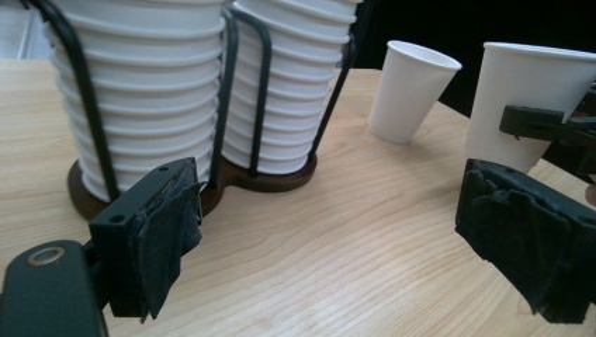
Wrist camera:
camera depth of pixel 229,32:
176 millimeters
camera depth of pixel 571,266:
63 millimeters
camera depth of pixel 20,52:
1771 millimeters
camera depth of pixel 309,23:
192 millimeters
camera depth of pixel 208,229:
213 millimeters
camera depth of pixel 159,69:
146 millimeters
